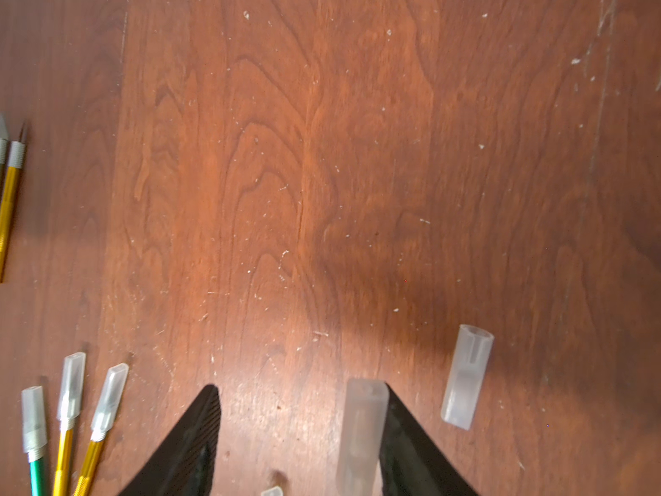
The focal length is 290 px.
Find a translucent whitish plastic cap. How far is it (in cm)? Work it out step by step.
Pixel: (118, 373)
Opposite edges: (96, 440), (120, 364)
Apparent span = √((120 − 96)² + (440 − 364)²) = 80 px
Actual span ≈ 5.3 cm
Depth = focal length × actual span ÷ apparent span = 290 × 5.3 ÷ 80 = 19.2 cm
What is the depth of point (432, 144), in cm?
13.9
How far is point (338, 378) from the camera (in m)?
0.147
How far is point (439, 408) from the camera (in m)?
0.133
